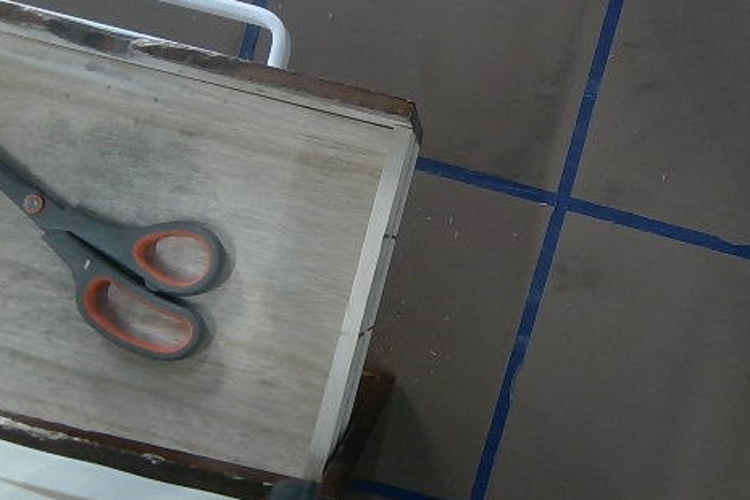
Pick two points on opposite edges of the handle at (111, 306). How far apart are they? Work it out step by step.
Physical span ≈ 3.3 cm
Edge pixels: (97, 330), (129, 278)
Span in the image = √((129 - 97)² + (330 - 278)²) = 61 px
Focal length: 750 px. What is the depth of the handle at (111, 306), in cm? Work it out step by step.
Distance = focal length · physical span / span in the image = 750 · 3.3 / 61 = 40.6 cm
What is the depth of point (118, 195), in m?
0.421
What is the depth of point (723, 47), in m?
0.529
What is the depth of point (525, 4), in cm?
52.8
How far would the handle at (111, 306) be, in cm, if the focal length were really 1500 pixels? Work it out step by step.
Distance = focal length · physical span / span in the image = 1500 · 3.3 / 61 = 81.1 cm
